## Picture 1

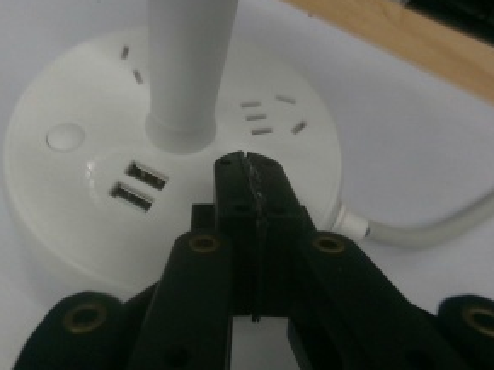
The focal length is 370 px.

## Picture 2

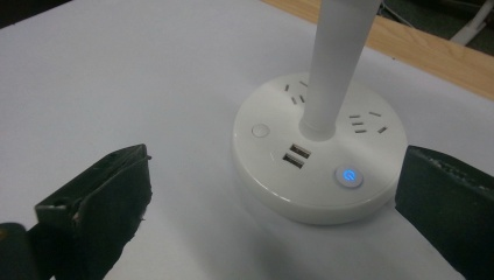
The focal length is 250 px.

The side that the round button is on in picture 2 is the right.
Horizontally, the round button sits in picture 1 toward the left.
